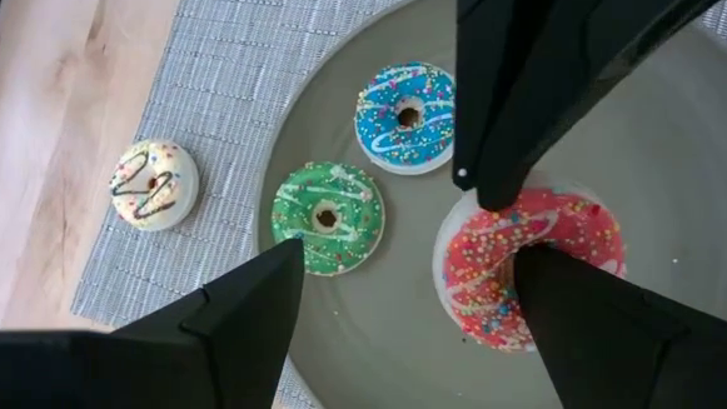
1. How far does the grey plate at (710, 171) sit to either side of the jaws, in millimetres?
Right: 113 mm
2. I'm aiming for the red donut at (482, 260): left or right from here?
Right
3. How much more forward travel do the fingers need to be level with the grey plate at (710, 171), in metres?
Roughly 0.044 m
